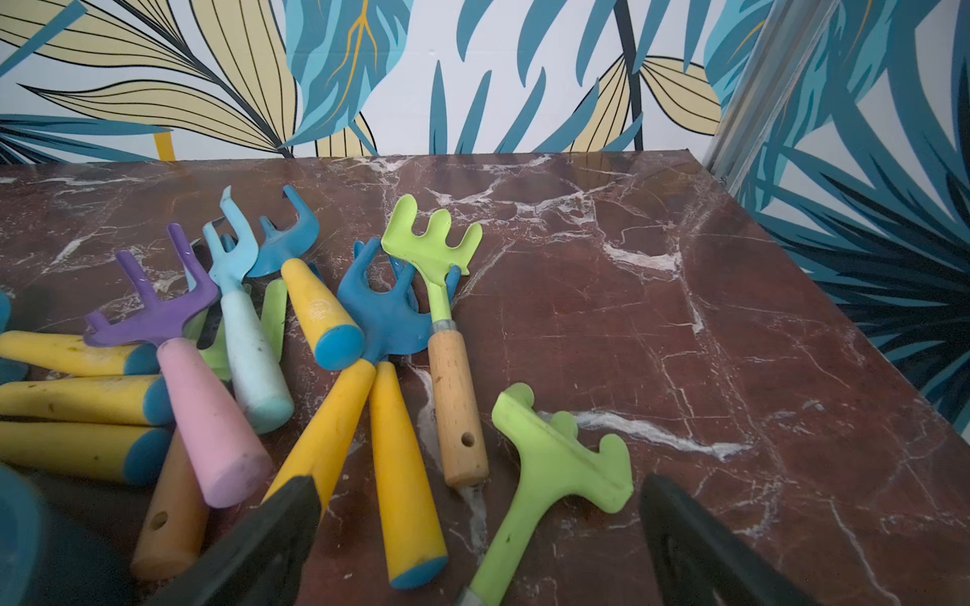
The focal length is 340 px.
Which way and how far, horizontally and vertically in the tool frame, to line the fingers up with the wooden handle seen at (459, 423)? left by 0.010 meters / down by 0.048 meters
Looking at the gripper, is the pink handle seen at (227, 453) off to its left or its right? left
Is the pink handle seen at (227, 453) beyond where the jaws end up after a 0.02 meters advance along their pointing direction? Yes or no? yes
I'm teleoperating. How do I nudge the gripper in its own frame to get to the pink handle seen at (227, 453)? left by 0.110 meters / down by 0.035 meters / forward by 0.041 meters
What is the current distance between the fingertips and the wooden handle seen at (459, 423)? around 0.086 meters
